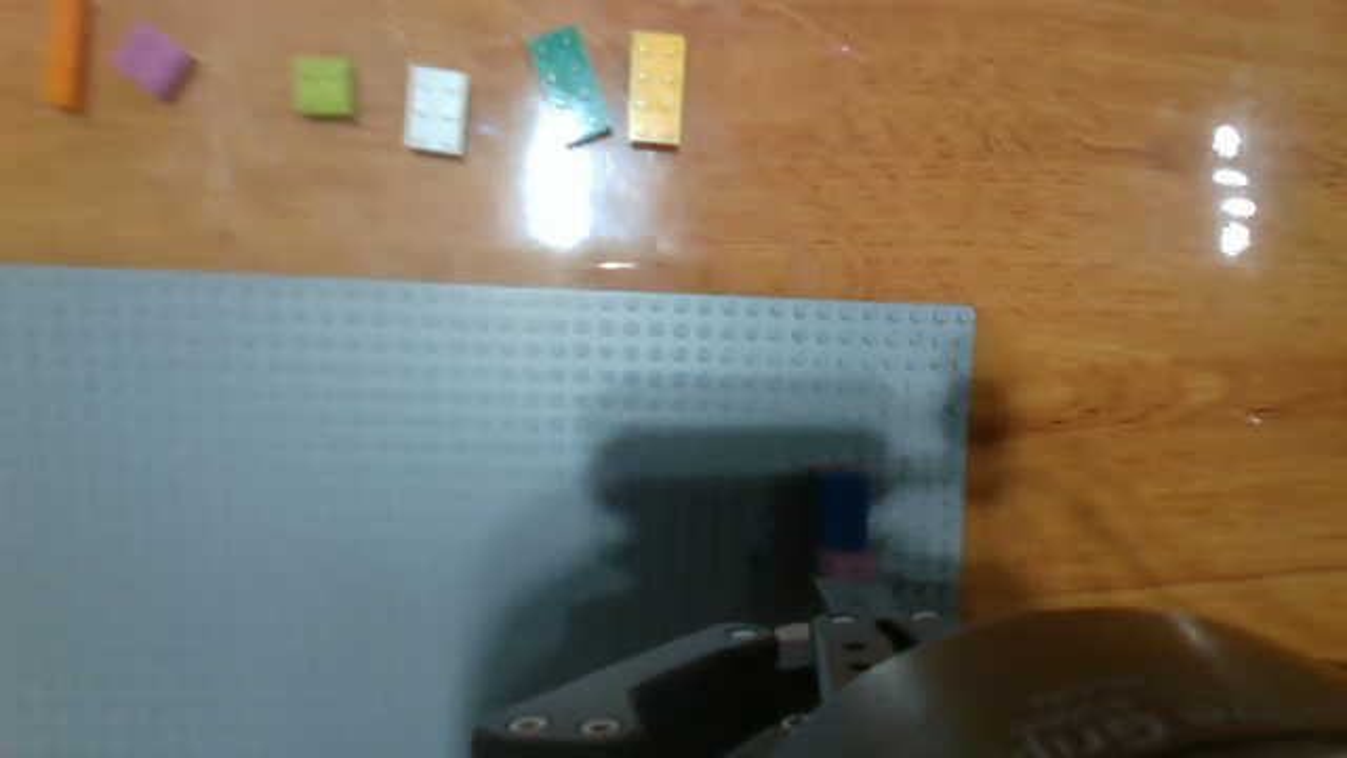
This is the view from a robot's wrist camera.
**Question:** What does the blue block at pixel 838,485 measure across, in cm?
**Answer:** 1.6 cm

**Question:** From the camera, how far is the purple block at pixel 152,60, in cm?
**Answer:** 27.9 cm

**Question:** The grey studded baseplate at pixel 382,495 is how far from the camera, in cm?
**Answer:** 30.7 cm

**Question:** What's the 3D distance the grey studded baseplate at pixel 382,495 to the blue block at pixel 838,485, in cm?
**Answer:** 14.7 cm

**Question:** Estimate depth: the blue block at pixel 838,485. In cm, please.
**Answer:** 30.1 cm

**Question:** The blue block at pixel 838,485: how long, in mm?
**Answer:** 25 mm

